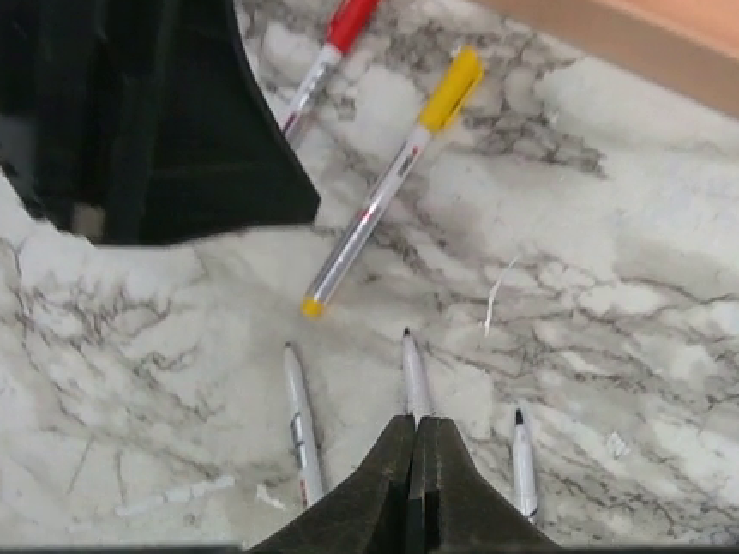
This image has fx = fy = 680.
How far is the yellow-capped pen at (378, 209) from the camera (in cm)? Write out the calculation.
True size: about 13.9 cm
Edges: (310, 316), (476, 56)
Size in the image = sqrt((476 - 310)^2 + (316 - 56)^2) = 308 px
Depth = focal length * true size / size in the image = 680 * 13.9 / 308 = 30.7 cm
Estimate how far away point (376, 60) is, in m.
0.323
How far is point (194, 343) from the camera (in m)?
0.323
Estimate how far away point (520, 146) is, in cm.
30.5
